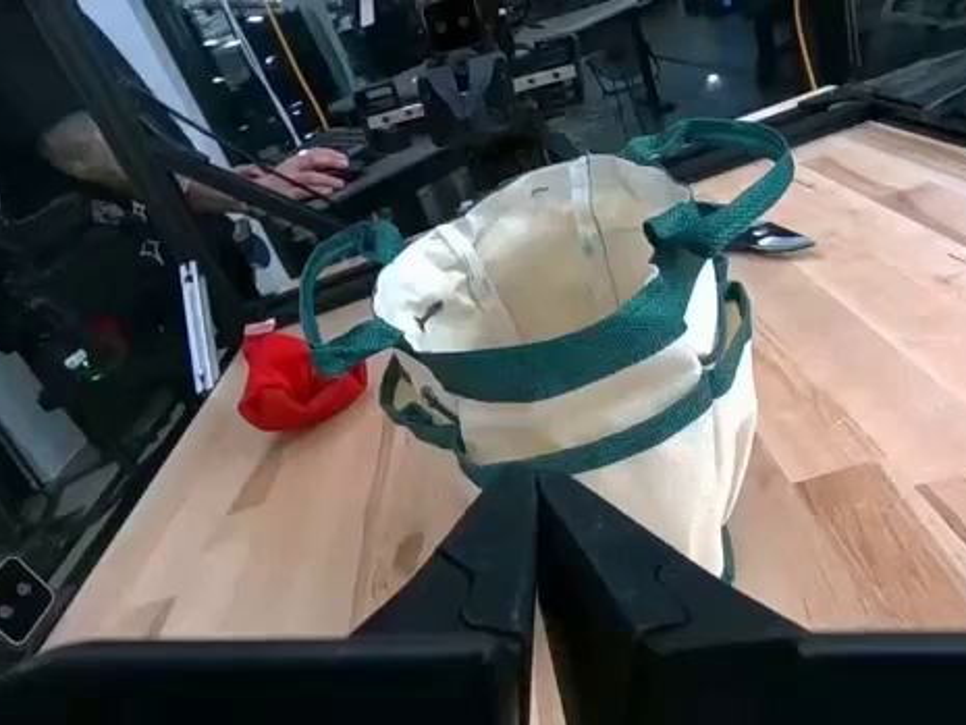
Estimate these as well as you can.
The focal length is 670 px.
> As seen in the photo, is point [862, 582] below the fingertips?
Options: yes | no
yes
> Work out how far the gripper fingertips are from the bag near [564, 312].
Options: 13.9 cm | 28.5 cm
28.5 cm
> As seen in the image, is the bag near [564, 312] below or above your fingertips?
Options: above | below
above
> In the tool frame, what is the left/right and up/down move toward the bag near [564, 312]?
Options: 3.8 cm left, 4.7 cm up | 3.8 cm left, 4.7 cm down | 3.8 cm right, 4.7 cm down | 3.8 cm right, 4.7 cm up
3.8 cm right, 4.7 cm down
